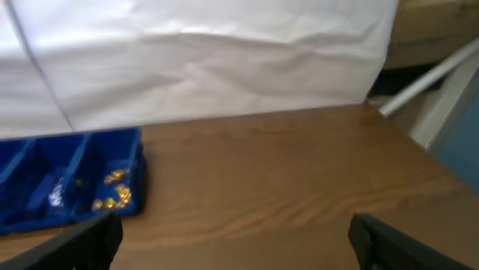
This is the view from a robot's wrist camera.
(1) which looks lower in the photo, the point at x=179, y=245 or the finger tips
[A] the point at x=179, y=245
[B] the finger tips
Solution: A
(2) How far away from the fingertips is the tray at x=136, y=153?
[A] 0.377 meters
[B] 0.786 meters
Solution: A
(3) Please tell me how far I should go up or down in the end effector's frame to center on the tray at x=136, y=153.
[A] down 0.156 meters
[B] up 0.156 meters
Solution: A
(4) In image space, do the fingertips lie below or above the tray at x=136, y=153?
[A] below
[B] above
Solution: A
